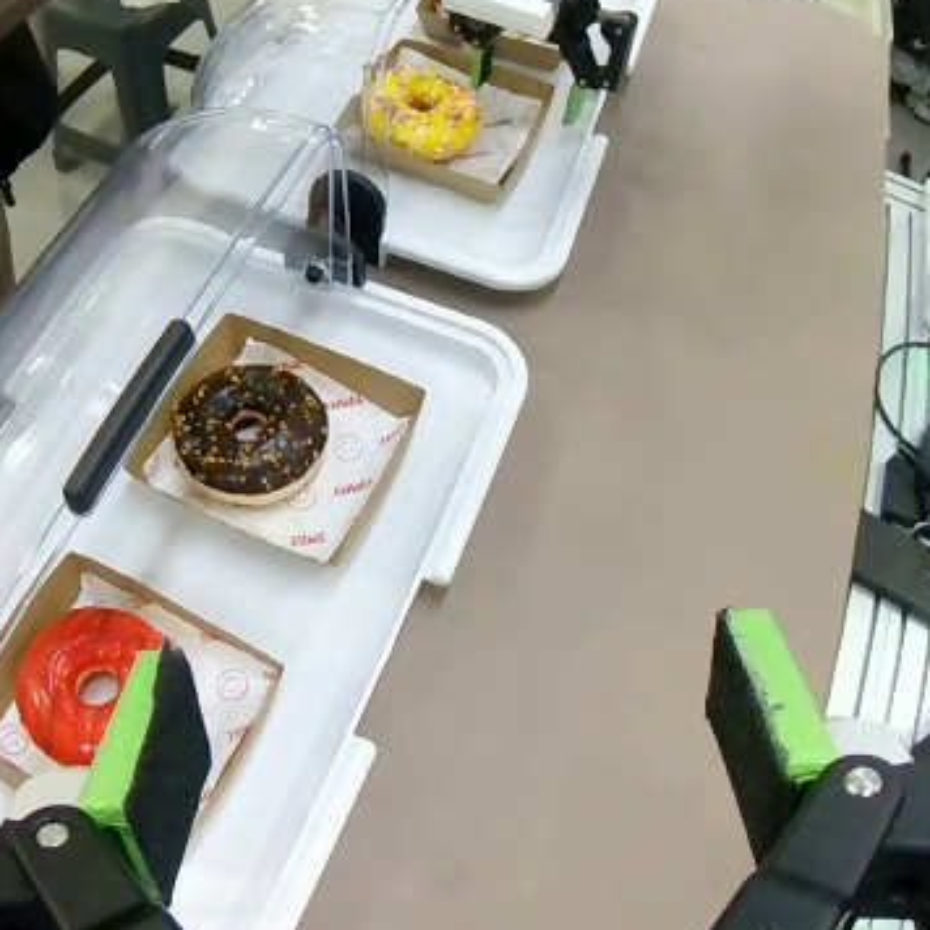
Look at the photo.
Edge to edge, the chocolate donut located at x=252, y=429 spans 9.3 centimeters.
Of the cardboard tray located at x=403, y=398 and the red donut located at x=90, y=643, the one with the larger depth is the cardboard tray.
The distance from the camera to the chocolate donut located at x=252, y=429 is 56.5 centimeters.
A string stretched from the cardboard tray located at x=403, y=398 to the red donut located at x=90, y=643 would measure 24.2 centimeters.
